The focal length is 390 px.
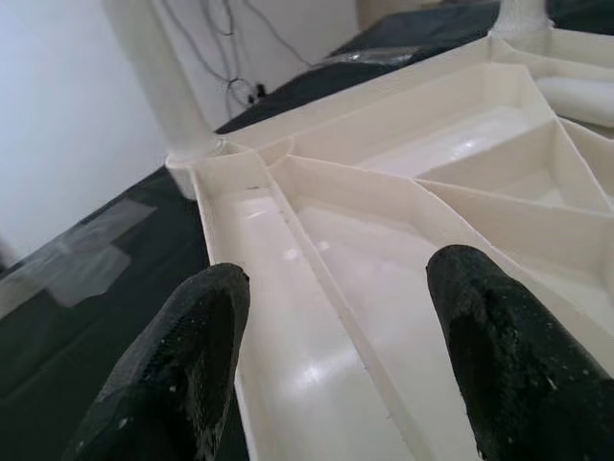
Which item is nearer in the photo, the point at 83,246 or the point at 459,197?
the point at 459,197

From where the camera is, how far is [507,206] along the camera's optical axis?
0.174m

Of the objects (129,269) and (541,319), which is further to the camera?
(129,269)

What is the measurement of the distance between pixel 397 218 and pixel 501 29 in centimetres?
22.8

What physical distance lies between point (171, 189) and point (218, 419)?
1.023ft

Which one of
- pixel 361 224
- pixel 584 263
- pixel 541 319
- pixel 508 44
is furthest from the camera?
pixel 508 44

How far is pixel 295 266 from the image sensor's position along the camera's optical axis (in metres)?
0.215

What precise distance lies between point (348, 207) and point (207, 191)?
115 millimetres

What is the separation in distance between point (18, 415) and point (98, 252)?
0.131m

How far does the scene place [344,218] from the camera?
240mm

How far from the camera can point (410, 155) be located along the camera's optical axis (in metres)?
0.287

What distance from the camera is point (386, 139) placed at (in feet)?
0.997

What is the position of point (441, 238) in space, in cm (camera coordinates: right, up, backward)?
(6.6, -0.6, -19.1)

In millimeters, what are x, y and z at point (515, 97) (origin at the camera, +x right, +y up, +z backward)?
(160, 99, -298)

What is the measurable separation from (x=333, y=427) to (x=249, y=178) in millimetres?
195

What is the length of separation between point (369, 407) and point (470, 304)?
3.20 inches

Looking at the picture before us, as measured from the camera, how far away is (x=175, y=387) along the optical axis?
2.39 inches

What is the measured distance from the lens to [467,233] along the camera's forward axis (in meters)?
0.168

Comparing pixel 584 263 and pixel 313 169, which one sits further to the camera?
pixel 313 169

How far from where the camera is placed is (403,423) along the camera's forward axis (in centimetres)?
13.0

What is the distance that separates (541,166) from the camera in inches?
8.82

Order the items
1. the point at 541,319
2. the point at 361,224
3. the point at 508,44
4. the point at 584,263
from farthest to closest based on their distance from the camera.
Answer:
1. the point at 508,44
2. the point at 361,224
3. the point at 584,263
4. the point at 541,319

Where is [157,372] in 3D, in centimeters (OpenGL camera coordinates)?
(-2.3, -2.3, -6.1)
